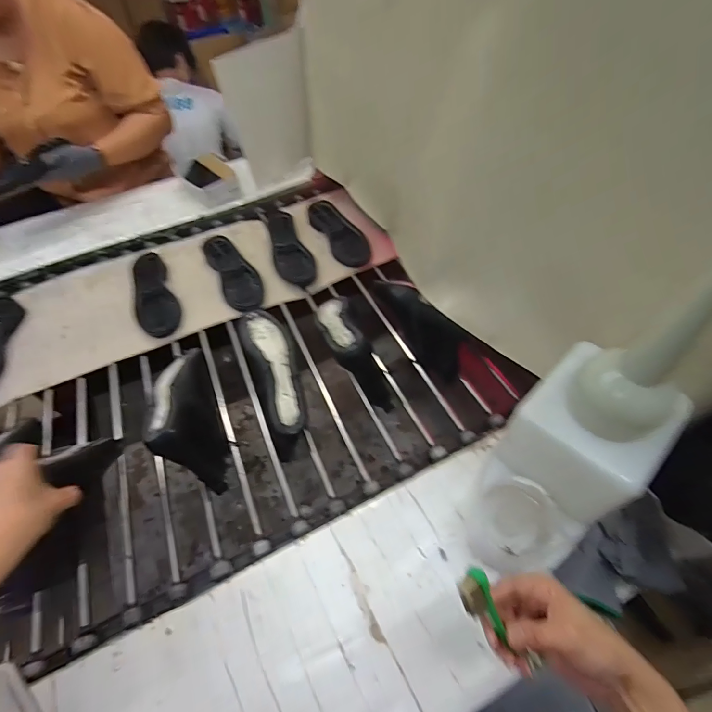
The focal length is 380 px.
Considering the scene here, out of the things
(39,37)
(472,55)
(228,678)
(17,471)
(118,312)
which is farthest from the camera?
(39,37)

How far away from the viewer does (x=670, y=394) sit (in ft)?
1.194

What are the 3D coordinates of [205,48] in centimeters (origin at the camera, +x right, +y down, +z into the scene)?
(-74.9, -153.0, 187.0)

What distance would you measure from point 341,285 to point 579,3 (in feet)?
1.881

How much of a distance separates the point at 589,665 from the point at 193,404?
0.552 metres

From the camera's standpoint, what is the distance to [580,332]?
483mm

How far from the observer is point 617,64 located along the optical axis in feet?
1.143

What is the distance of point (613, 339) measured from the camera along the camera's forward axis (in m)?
0.442

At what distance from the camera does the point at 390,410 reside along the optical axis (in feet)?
2.079

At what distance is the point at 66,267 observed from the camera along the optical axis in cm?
91.4

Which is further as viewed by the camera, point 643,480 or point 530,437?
point 530,437

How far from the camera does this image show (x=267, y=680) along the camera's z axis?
408 millimetres

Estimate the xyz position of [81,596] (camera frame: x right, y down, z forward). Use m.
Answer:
(-0.363, 0.318, 0.496)

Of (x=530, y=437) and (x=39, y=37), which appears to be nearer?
(x=530, y=437)

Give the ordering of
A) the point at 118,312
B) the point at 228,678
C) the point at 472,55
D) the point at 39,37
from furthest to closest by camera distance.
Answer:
the point at 39,37 → the point at 118,312 → the point at 472,55 → the point at 228,678

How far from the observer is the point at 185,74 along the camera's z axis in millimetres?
1705

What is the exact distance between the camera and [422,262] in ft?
2.190

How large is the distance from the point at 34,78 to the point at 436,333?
1161mm

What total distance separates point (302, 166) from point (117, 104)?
50.4 cm

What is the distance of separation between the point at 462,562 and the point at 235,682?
0.286 metres

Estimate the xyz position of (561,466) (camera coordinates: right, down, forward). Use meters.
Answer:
(0.225, 0.121, 0.411)

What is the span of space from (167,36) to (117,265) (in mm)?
1570
